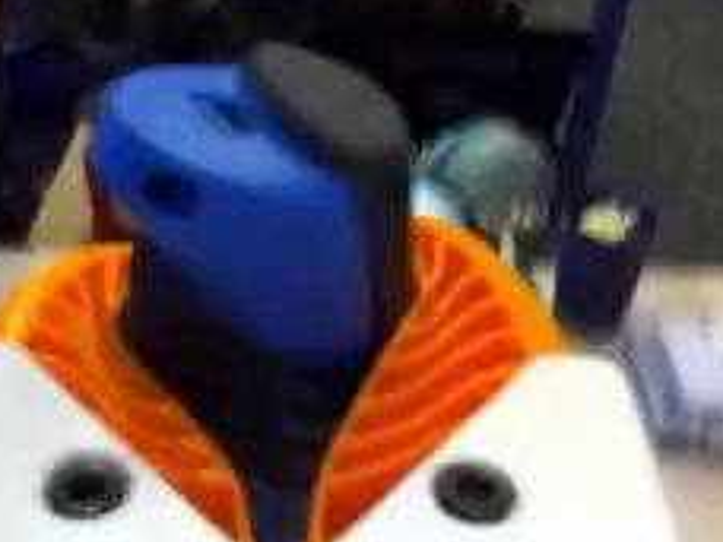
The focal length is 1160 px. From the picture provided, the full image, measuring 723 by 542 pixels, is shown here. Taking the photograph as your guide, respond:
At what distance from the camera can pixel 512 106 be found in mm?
2572

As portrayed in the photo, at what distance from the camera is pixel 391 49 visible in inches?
96.16

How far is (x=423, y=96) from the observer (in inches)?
99.47

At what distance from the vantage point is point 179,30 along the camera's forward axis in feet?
8.686

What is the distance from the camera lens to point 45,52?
247.3 centimetres

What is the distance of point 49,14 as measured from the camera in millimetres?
2595
